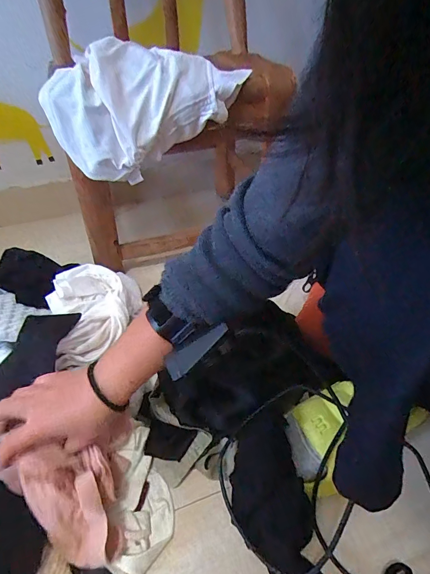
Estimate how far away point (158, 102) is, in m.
0.51
